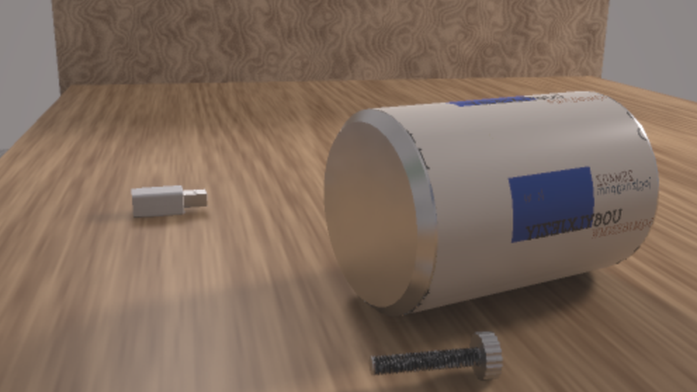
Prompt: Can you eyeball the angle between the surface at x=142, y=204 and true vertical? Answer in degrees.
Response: 2

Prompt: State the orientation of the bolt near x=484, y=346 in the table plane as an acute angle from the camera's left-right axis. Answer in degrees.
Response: 12

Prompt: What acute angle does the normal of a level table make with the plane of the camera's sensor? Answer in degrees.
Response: 17

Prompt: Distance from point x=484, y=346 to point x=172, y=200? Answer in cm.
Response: 20.4

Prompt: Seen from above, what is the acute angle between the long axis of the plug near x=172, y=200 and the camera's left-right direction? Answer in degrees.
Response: 17

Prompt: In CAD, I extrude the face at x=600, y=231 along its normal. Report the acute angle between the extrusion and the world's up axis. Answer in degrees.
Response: 79

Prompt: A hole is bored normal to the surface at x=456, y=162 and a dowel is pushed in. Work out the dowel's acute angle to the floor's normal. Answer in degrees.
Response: 49

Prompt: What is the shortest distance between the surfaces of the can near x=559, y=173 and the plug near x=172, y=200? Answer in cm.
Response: 10.6

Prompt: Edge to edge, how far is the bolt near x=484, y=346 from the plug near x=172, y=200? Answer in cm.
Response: 18.3

